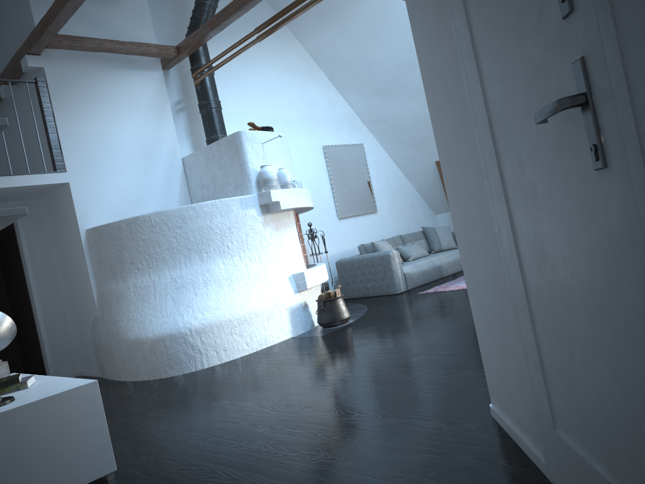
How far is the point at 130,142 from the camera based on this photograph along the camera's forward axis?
6453 millimetres

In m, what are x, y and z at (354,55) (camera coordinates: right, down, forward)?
(0.49, -2.89, 8.67)

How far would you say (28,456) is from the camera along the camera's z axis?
2576 millimetres

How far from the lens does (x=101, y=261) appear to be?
5871 mm

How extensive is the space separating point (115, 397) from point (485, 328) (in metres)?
3.63

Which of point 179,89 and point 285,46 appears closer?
point 179,89

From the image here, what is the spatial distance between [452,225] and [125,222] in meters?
6.61

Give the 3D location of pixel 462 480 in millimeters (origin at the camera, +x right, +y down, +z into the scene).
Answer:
(510, 867, 2031)

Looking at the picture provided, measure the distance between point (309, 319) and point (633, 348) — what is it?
5343 millimetres

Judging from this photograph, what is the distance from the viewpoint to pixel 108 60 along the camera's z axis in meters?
6.42

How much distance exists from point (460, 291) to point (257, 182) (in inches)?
108

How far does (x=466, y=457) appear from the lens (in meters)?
2.21

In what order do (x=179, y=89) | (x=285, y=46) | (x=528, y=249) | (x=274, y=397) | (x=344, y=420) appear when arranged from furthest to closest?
1. (x=285, y=46)
2. (x=179, y=89)
3. (x=274, y=397)
4. (x=344, y=420)
5. (x=528, y=249)

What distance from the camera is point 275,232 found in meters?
6.18

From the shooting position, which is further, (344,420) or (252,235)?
(252,235)

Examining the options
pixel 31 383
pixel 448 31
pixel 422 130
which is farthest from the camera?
pixel 422 130

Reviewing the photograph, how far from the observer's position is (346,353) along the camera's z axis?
4.61 meters

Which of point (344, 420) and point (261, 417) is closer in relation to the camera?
point (344, 420)

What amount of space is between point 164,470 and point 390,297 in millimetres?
5068

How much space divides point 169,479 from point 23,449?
68 cm

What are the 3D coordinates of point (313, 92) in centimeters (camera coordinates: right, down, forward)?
(-14, -239, 895)

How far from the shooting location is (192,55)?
274 inches

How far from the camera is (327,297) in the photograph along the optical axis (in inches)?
243
